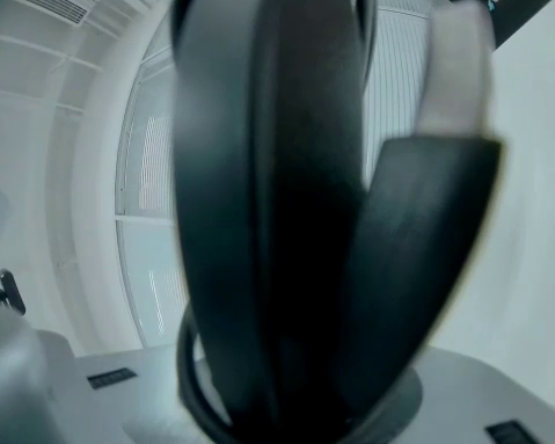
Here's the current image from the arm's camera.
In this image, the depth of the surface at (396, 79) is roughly 0.44 meters.
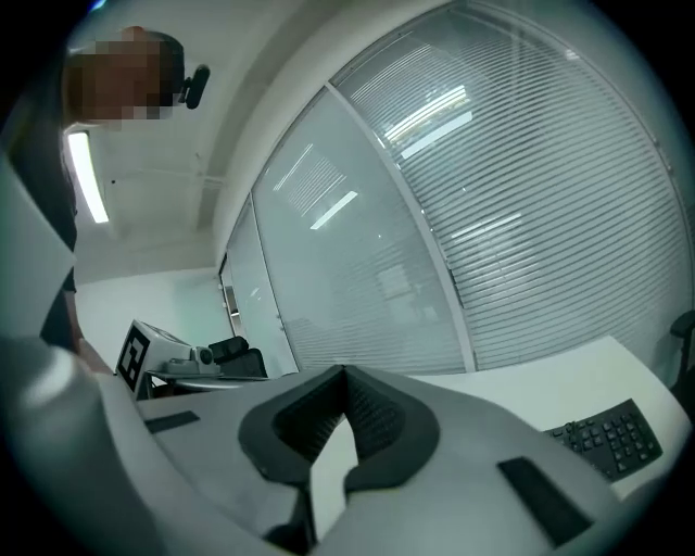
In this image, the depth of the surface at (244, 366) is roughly 1.10 meters.
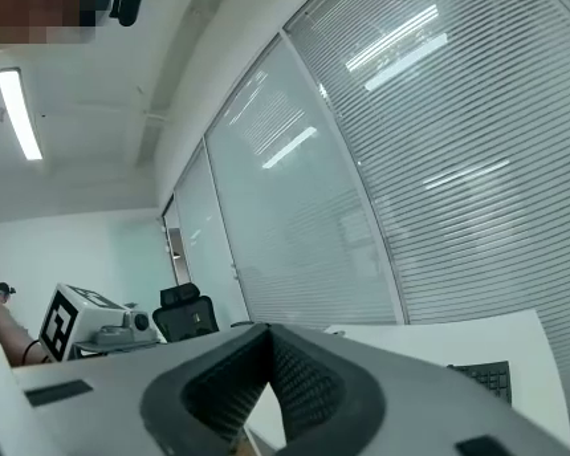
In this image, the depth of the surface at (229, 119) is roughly 1.27 meters.
